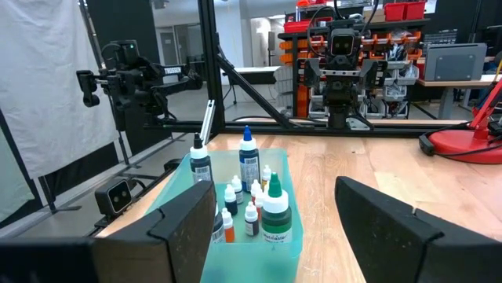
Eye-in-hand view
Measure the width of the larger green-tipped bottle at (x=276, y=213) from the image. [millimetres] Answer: 27 mm
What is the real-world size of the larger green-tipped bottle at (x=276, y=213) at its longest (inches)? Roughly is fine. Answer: 3 in
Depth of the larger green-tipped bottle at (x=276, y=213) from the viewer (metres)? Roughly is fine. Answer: 0.26 m
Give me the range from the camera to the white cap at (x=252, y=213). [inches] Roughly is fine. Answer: 14 in
